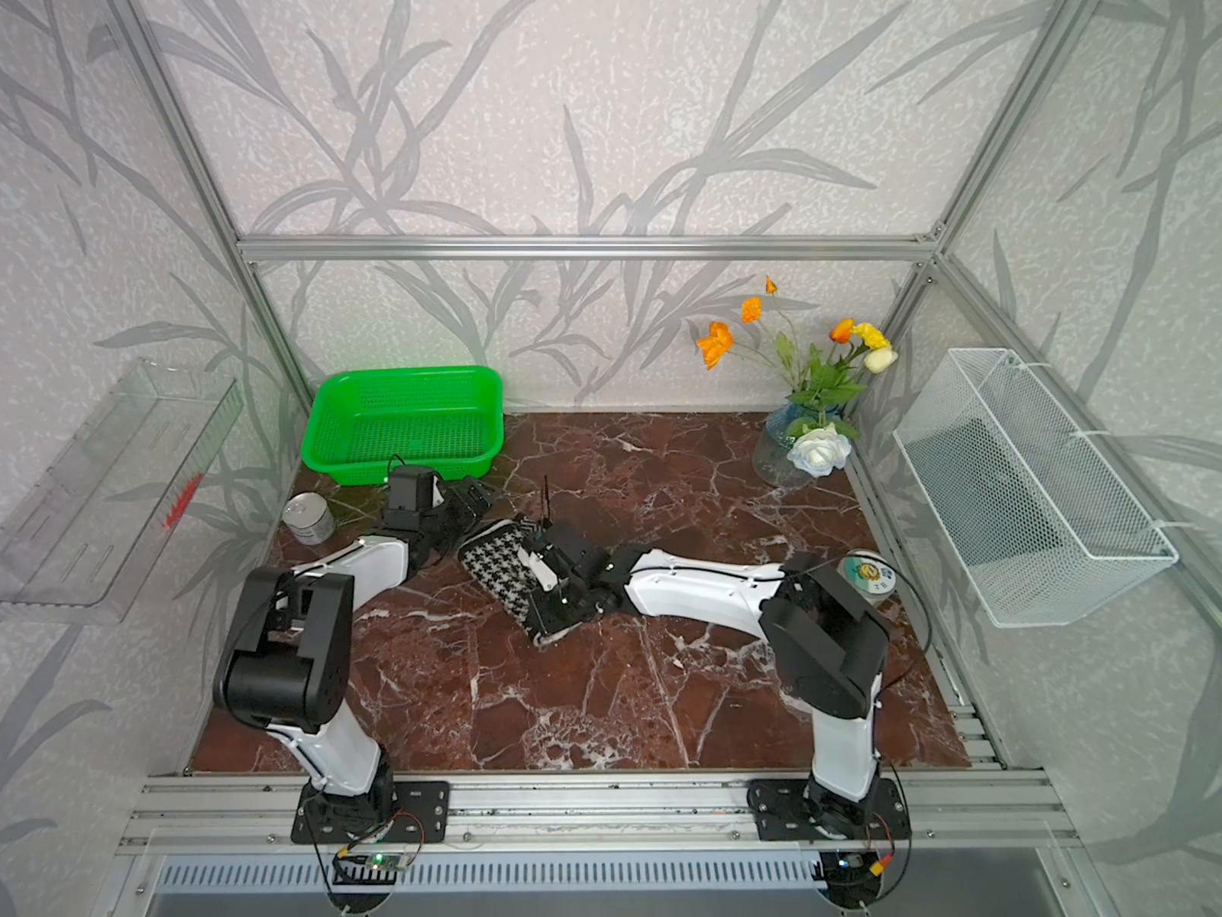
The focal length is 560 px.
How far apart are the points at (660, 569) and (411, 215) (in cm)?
71.3
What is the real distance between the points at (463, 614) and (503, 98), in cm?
79.3
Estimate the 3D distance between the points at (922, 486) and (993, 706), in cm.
36.9
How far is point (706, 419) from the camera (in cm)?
123.0
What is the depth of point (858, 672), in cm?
49.4
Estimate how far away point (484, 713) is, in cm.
83.8
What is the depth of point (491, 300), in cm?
107.1
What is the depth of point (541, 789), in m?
0.782
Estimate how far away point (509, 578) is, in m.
0.883
